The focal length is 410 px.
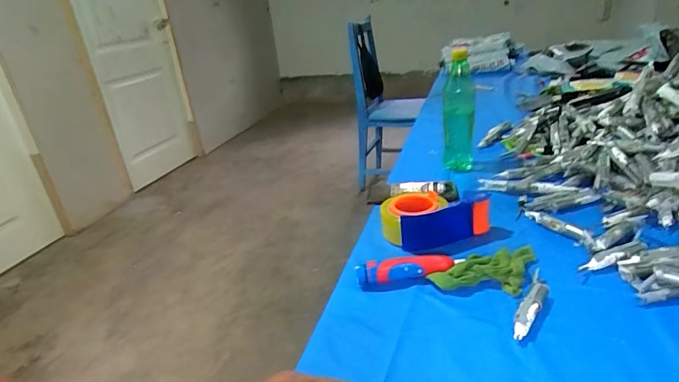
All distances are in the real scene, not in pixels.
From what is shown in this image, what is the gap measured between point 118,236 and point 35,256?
35.8 centimetres

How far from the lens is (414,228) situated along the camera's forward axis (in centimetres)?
60.6

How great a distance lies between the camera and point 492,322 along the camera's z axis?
469 millimetres

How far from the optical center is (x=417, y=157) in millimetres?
962

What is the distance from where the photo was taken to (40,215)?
193.2cm

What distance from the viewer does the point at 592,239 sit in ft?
1.869

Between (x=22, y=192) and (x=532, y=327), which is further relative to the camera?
(x=22, y=192)

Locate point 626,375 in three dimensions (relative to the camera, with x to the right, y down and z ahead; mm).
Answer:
(276, 177, 396)

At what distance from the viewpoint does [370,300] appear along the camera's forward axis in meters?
0.528

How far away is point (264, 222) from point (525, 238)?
163.9 centimetres

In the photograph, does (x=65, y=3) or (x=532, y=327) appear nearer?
(x=532, y=327)

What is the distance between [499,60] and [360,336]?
1.498m

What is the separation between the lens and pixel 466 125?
83.3cm

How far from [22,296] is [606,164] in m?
2.074

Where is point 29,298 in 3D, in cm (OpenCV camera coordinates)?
(-126.8, 43.9, 168.1)

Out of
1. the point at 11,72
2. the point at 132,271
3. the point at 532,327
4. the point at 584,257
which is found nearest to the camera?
the point at 532,327

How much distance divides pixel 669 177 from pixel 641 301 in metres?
0.237

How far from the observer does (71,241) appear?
80.33 inches

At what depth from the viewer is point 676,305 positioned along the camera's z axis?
18.05 inches

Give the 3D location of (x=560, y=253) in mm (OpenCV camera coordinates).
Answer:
(302, 86, 564)

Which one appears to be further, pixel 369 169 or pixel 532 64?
pixel 369 169

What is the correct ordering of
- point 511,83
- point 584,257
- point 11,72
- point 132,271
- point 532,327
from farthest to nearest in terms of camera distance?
point 11,72, point 132,271, point 511,83, point 584,257, point 532,327

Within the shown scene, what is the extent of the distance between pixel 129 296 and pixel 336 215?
37.83 inches
